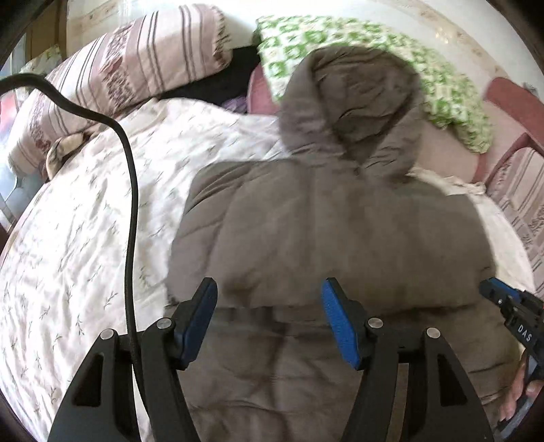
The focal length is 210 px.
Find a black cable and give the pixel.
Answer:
(134, 204)

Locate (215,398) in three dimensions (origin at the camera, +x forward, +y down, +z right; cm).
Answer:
(10.9, 12.3, -3.9)

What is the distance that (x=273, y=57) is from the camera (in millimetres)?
316

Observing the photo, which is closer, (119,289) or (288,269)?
(288,269)

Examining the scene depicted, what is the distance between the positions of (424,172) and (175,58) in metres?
0.659

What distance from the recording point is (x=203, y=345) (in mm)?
134

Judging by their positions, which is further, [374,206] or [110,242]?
[110,242]

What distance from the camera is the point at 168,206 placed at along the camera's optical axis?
0.265 metres

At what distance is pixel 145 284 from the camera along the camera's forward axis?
7.38 inches

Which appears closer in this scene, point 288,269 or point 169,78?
point 288,269

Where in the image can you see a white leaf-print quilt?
(85,221)

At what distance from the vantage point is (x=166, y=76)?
33.4 cm

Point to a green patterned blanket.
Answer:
[425,77]

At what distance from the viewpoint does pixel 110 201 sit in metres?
0.258

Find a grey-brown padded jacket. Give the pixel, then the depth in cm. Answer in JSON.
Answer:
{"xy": [339, 231], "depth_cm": 16.1}

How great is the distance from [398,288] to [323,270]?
7.6cm

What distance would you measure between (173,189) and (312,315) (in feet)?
0.842

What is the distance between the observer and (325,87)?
10.26 inches

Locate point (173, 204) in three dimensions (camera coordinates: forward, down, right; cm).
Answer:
(26.9, -3.2, -13.5)

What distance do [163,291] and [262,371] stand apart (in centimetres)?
12.6

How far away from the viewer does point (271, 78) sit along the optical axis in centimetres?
33.9
